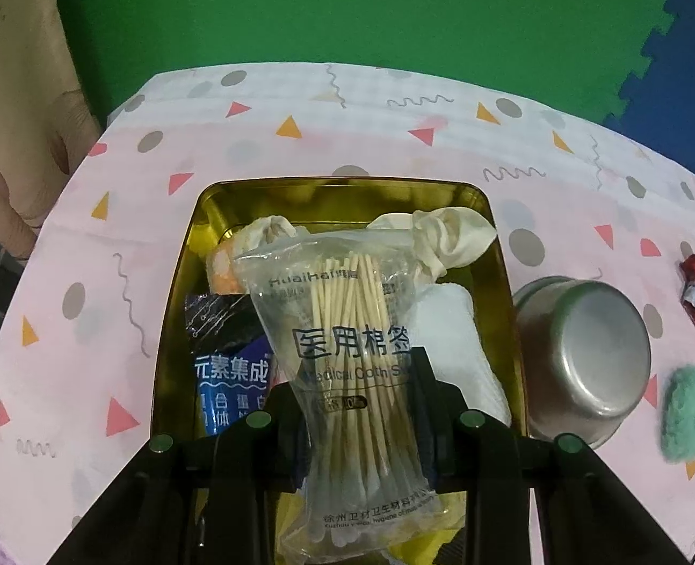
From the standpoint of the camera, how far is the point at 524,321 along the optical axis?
18.3cm

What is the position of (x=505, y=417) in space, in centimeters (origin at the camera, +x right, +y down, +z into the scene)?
(7.1, 6.3, 13.1)

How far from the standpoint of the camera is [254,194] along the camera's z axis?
0.196 meters

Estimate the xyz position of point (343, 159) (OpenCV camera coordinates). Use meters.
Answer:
(-0.004, -0.100, 0.257)

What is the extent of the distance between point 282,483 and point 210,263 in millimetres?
150

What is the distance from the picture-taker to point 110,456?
157 mm

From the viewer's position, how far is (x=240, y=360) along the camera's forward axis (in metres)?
0.149

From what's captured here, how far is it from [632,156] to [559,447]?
16.15 inches

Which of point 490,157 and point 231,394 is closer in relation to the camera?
point 231,394

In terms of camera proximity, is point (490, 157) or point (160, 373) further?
point (490, 157)

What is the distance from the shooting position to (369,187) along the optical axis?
19.3 centimetres

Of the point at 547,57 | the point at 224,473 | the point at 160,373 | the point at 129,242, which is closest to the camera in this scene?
the point at 224,473

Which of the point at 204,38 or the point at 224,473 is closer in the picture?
the point at 224,473

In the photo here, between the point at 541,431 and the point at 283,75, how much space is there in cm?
40.5

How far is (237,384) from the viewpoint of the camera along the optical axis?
0.473 ft

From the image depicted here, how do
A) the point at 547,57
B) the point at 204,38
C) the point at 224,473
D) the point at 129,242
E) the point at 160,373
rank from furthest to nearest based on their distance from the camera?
the point at 204,38
the point at 547,57
the point at 129,242
the point at 160,373
the point at 224,473

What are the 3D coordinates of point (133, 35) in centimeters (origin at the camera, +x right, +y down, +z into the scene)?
(-31.3, -34.3, 29.5)

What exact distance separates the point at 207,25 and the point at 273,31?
0.093m

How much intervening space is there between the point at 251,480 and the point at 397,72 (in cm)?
38.3

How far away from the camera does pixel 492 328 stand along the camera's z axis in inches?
6.44

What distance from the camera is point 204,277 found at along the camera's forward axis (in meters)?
0.191

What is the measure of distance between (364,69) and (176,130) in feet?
0.706

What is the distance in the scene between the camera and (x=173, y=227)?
0.230m
